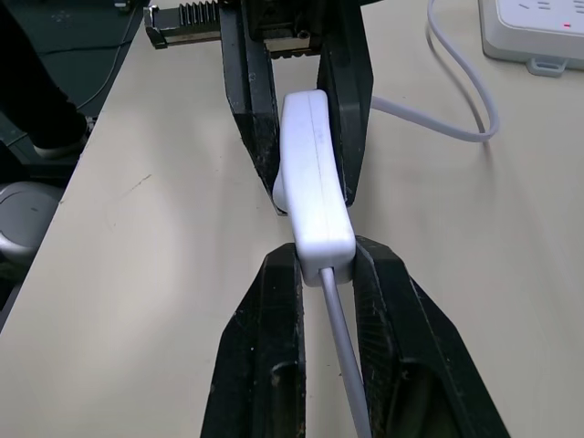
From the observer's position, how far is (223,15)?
0.396ft

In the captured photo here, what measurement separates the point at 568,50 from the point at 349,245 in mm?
290

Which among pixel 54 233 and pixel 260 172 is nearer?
pixel 260 172

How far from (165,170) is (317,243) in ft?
0.52

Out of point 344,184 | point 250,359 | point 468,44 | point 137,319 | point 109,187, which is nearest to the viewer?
point 250,359

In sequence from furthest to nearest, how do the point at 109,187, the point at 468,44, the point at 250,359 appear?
the point at 468,44
the point at 109,187
the point at 250,359

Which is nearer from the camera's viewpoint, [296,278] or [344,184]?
[296,278]

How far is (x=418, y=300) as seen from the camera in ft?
0.23

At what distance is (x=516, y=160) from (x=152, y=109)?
0.24 m

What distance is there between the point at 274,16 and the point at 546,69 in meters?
0.25

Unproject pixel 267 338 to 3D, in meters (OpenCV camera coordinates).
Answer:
(-0.003, 0.021, 0.063)

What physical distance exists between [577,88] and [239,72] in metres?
0.27

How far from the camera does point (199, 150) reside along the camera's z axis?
226mm

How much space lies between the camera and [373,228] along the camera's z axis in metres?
0.20

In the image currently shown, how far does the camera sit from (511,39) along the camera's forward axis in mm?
265

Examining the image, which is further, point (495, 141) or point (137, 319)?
point (495, 141)

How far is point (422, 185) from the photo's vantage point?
0.22m

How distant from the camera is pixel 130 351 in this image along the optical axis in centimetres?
16.8

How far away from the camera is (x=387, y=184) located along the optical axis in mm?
215

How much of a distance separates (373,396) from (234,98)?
3.61 inches

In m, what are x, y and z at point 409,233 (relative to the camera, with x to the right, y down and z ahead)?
(0.068, 0.008, 0.200)

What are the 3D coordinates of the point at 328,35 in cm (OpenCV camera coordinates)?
(1.4, -6.2, 12.0)

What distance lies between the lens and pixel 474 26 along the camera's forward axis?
0.958ft
